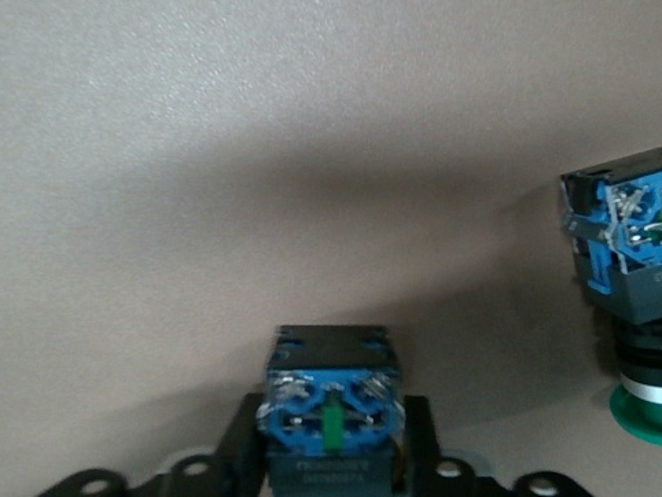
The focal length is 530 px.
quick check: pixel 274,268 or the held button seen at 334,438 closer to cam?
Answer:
held button seen at 334,438
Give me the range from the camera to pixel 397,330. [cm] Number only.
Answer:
16.0
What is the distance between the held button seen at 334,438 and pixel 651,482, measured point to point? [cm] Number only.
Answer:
12.1
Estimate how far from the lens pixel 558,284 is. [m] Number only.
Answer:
0.158
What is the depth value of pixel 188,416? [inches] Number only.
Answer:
6.5
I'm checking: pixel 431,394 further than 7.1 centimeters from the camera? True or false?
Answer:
True
